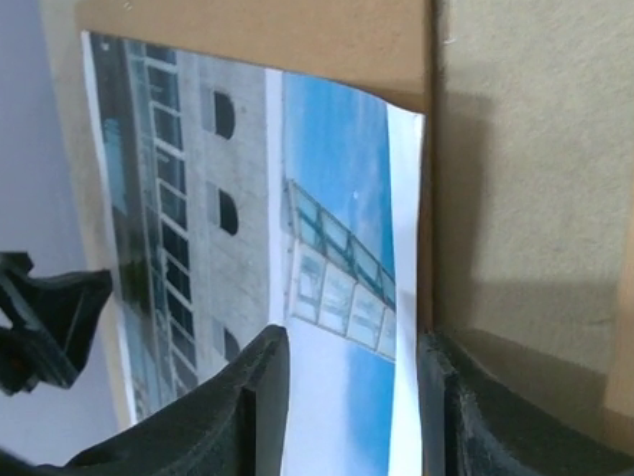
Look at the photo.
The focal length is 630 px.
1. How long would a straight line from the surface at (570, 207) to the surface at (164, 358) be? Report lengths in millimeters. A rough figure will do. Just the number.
287
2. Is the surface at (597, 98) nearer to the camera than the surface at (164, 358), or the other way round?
surface at (597, 98)
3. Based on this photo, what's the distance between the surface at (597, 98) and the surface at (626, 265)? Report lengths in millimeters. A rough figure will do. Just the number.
30
